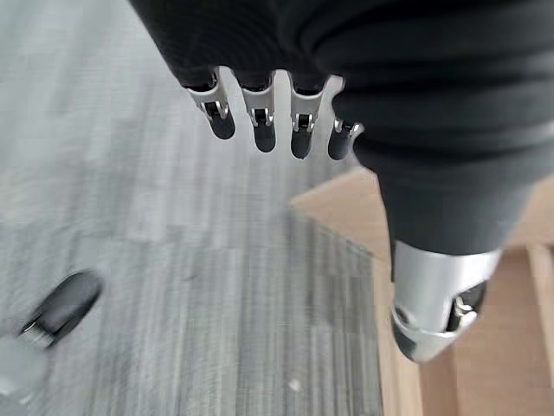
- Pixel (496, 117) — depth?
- Depth: 2 in.
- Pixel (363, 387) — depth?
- Depth: 31 in.
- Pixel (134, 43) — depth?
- Depth: 26 in.
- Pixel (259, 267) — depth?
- Depth: 28 in.
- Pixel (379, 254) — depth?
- Depth: 36 in.
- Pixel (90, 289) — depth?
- Depth: 20 in.
